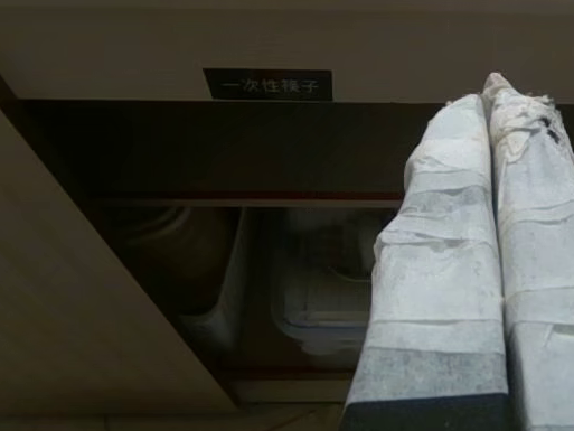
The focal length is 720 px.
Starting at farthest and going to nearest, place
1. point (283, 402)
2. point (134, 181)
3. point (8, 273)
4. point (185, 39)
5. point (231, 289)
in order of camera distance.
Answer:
point (283, 402)
point (231, 289)
point (134, 181)
point (8, 273)
point (185, 39)

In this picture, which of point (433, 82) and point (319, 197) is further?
point (319, 197)

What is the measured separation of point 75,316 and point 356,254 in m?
0.40

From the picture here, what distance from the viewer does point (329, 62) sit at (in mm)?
383

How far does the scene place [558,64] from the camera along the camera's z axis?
1.201 feet

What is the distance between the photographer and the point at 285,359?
1180 millimetres

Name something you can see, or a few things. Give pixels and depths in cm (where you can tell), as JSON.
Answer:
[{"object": "black label", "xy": [267, 85], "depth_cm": 41.4}, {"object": "clear plastic container", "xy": [325, 284]}]

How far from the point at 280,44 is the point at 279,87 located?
4.7 cm

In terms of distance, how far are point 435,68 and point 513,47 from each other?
0.144ft

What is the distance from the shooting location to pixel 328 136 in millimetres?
814

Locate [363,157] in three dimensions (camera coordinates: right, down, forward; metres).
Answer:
(0.087, -0.066, 0.807)

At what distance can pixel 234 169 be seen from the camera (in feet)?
2.67

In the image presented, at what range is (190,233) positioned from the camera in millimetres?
929

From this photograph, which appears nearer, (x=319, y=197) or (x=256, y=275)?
(x=319, y=197)

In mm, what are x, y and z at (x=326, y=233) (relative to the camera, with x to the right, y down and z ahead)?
(62, 25, 1070)

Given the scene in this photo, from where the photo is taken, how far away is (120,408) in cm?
126.4

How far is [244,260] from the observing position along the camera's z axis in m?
1.10

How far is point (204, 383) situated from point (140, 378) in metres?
0.09
